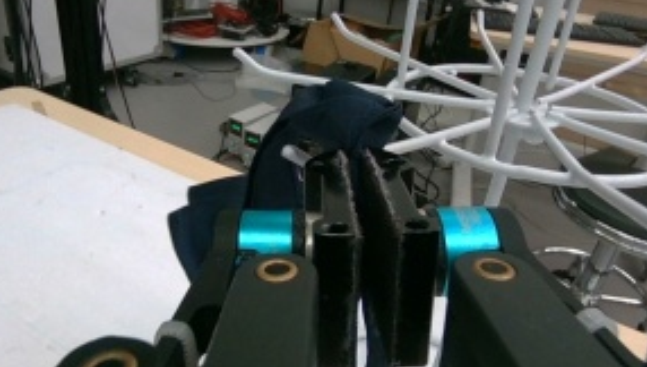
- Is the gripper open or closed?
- Nearly closed
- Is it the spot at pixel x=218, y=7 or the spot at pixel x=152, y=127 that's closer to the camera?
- the spot at pixel x=152, y=127
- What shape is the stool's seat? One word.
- Round
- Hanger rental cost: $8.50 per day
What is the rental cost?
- $8.50 per day
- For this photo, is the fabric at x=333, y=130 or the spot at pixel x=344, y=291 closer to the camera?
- the spot at pixel x=344, y=291
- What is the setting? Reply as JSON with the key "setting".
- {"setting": "lab or workshop"}
